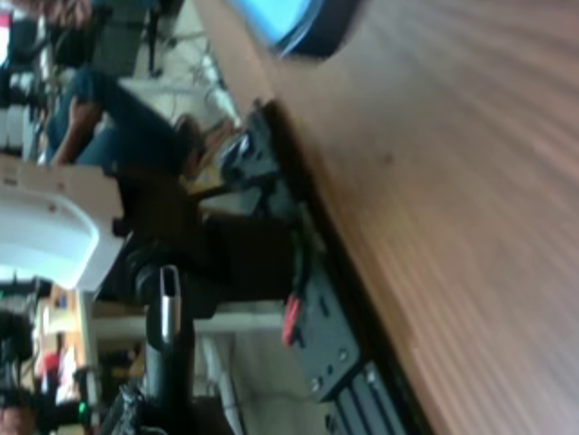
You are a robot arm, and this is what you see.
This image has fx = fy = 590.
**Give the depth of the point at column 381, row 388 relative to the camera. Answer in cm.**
approximately 36.0 cm

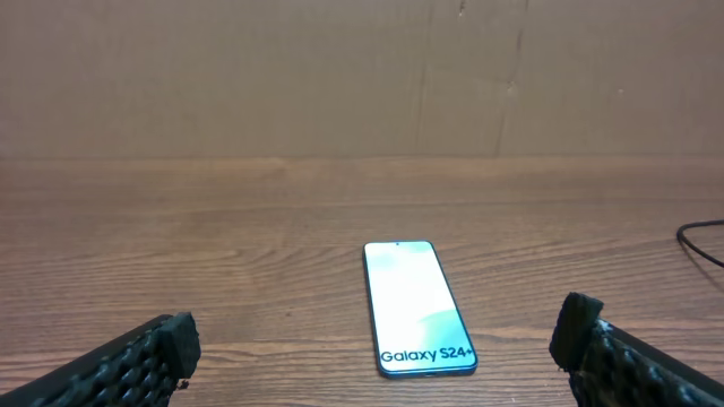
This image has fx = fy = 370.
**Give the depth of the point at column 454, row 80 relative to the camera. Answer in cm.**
approximately 57.5 cm

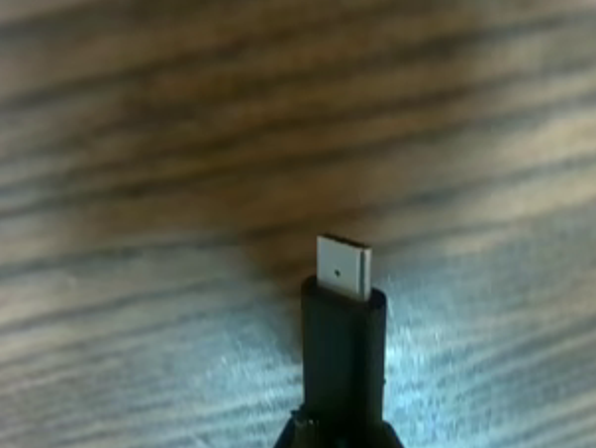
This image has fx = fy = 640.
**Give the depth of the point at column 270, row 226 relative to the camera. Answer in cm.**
approximately 10.3 cm

